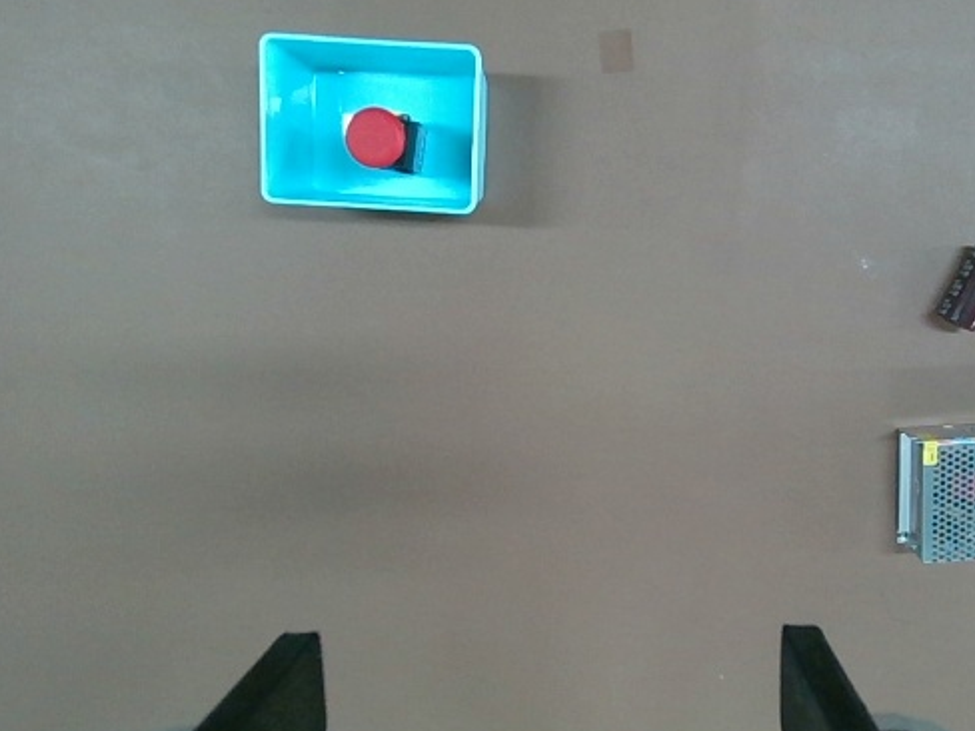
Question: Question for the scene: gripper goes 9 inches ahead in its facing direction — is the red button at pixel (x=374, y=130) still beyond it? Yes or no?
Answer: Yes.

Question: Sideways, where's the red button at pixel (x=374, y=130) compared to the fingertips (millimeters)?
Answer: left: 139

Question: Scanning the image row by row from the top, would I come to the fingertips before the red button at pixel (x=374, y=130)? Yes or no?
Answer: No.

